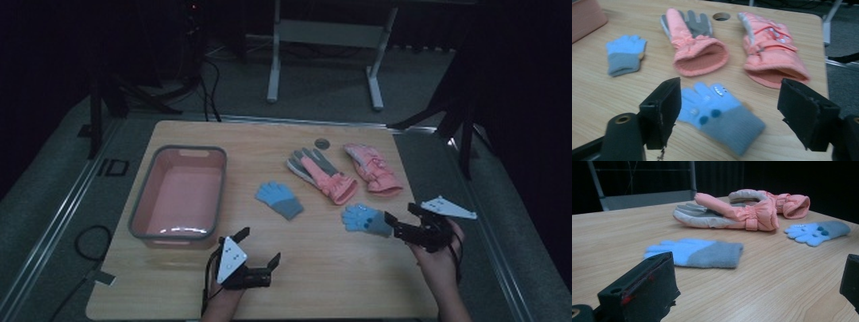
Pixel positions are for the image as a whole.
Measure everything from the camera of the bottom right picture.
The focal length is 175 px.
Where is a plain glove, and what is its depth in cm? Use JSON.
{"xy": [695, 253], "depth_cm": 24.0}
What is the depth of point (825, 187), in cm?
71.3
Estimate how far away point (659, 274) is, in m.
0.075
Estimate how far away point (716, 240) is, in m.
0.303
